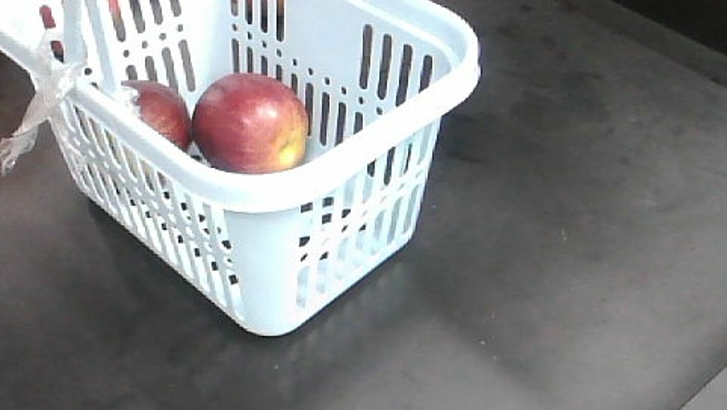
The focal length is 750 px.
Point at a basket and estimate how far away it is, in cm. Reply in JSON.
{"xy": [363, 182], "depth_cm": 40.7}
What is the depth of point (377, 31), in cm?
46.1
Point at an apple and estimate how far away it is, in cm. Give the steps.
Pixel: (250, 123)
Opposite edges: (192, 123), (307, 123)
Apparent size = 307 - 192 = 115 px
Actual size ≈ 8.0 cm
Depth = focal length × actual size / apparent size = 750 × 8.0 / 115 = 52.2 cm
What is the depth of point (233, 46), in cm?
57.5
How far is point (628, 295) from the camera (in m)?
0.491
